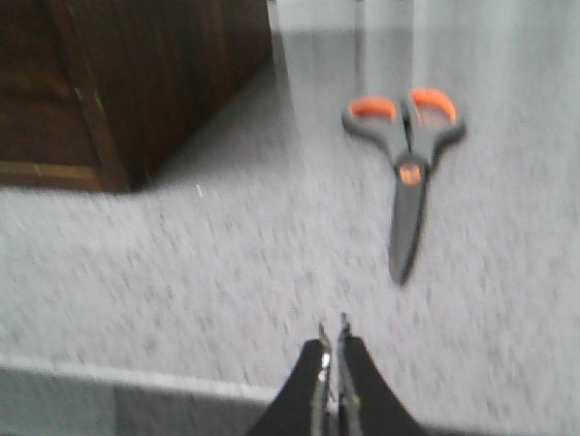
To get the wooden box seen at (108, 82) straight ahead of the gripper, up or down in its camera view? Go up.
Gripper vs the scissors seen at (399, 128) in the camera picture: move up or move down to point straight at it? Needs to go up.
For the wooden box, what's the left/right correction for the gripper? 114 millimeters to the left, approximately.
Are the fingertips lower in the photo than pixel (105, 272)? Yes.
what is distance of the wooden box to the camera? That's 261 millimeters.
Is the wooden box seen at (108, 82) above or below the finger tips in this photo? The wooden box seen at (108, 82) appears above the finger tips in the photo.
